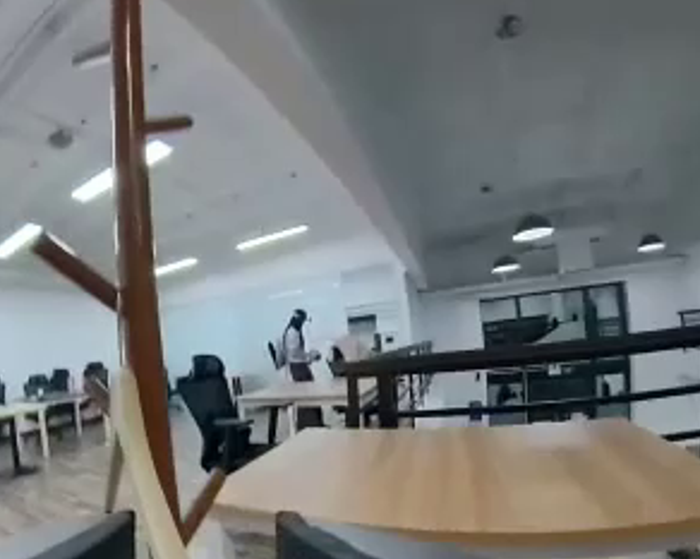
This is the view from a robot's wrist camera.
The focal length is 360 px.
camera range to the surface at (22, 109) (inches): 88
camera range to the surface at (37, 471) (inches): 96
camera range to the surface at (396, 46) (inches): 108
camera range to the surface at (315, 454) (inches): 42
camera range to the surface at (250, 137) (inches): 153
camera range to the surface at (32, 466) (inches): 99
